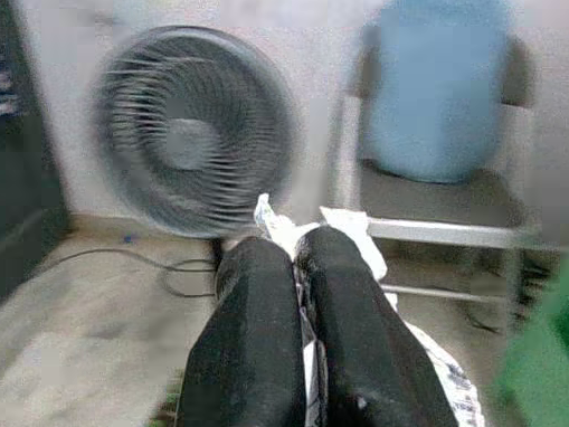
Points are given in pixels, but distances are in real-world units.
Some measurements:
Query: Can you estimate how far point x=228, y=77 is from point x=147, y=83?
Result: 0.095 metres
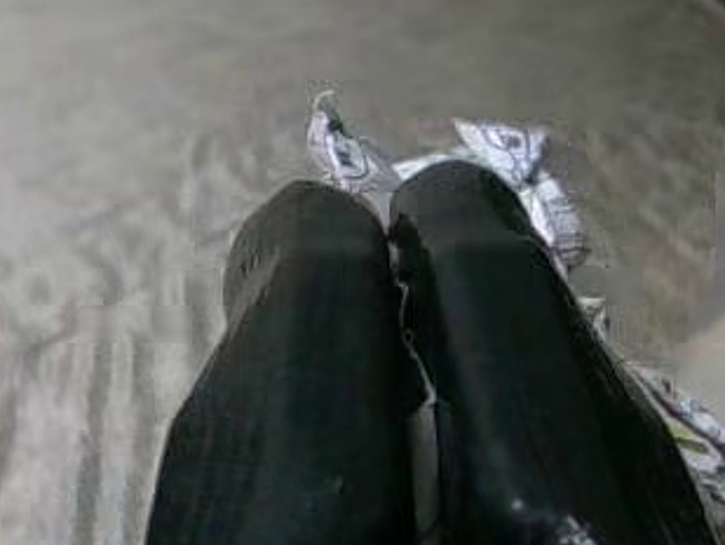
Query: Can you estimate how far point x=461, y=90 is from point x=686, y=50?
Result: 0.293 metres
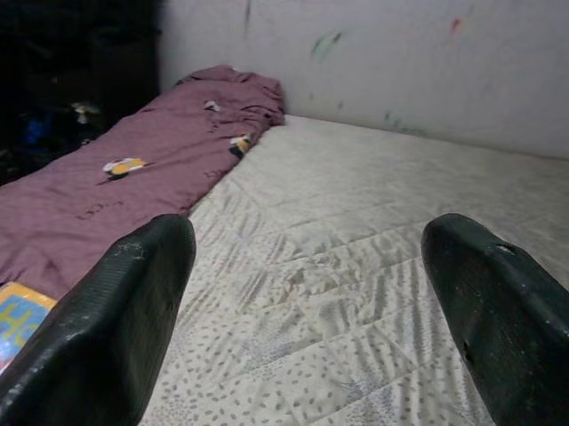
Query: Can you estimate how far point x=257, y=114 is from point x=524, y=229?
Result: 0.847 metres
